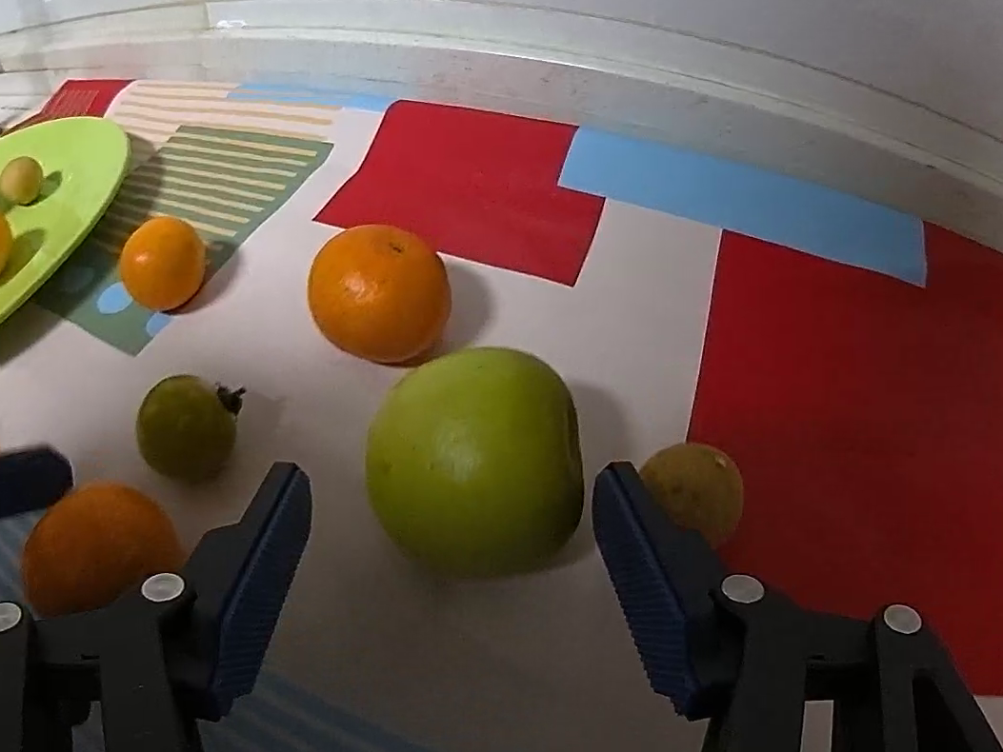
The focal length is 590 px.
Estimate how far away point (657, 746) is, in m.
0.095
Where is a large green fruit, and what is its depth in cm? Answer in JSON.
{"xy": [477, 485], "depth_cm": 10.3}
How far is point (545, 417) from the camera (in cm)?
10.8
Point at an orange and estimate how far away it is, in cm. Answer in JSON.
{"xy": [376, 288], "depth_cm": 15.6}
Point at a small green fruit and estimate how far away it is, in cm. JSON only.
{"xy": [186, 422], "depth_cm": 13.6}
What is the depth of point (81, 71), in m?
0.359
